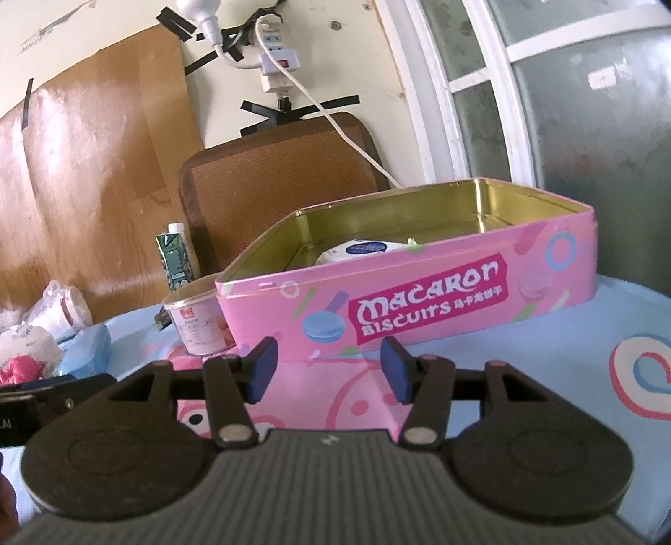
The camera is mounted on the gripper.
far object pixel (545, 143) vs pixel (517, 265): Pixel (545, 143).
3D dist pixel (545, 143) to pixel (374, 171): 31.3 centimeters.
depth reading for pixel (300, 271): 19.3 centimeters.
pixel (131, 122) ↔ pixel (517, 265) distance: 59.9 centimeters.
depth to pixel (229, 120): 49.4 centimeters.
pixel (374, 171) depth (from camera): 54.6 centimeters.
